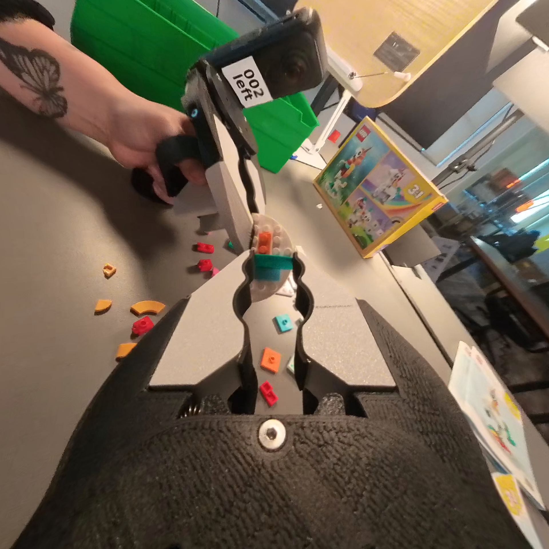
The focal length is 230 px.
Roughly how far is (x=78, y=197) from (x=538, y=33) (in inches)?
22.46

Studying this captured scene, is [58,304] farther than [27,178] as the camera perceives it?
No

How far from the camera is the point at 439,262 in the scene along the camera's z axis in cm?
204.9

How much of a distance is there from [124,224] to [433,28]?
0.537m

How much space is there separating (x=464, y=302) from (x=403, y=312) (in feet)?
11.492

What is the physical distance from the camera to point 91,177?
0.208 m

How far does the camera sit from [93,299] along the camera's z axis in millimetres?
155

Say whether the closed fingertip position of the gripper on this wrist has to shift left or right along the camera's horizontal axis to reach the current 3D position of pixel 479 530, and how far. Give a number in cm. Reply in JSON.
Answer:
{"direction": "right", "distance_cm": 3.5}

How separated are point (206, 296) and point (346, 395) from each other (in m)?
0.064

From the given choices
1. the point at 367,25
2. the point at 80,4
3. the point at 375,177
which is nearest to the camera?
the point at 80,4

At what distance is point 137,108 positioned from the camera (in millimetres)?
185

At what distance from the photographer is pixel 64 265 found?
157mm

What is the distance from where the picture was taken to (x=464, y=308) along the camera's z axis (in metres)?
2.880

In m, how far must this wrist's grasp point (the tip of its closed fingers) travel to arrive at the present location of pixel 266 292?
0.026

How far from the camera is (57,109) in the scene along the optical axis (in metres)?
0.195

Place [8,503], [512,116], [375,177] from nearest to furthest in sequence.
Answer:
[8,503], [375,177], [512,116]

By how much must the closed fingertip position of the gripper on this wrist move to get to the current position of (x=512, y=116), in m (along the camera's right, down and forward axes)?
(0.541, -0.345, 0.370)

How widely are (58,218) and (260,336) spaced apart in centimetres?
18.3

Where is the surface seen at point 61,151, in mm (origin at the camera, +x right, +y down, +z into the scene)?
(-190, -110, 206)

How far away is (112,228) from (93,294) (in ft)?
0.207

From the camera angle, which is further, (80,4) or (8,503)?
(80,4)

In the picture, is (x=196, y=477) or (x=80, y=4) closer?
(x=196, y=477)

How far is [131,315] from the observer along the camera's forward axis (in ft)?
0.532

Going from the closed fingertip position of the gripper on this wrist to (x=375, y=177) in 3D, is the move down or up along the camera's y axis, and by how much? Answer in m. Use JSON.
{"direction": "up", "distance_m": 0.147}

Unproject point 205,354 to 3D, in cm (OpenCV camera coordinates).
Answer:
(-2.2, 2.5, 7.2)

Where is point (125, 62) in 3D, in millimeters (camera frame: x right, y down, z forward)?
(-168, -238, 259)

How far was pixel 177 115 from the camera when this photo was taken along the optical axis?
19.1 centimetres
